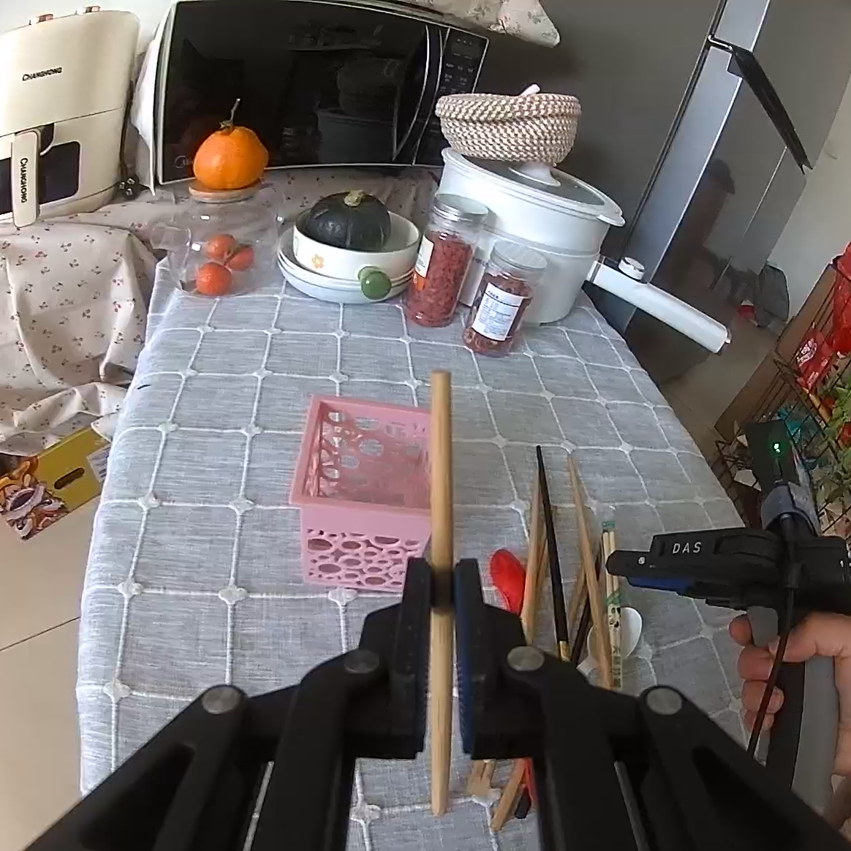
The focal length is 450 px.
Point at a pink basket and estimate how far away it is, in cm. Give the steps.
Position in the image: (360, 473)
Edge pixels: (351, 586), (372, 402)
Apparent span = √((372 - 351)² + (586 - 402)²) = 185 px
True span ≈ 11.4 cm
Depth = focal length · true span / apparent span = 450 · 11.4 / 185 = 27.7 cm
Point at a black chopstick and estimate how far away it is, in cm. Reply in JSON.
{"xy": [547, 512], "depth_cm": 34.9}
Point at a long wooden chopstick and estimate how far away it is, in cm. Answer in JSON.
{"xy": [442, 384], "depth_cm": 14.6}
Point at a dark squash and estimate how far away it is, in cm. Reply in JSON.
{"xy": [349, 219], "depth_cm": 43.5}
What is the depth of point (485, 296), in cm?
43.9
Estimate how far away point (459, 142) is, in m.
0.425
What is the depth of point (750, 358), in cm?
161.2
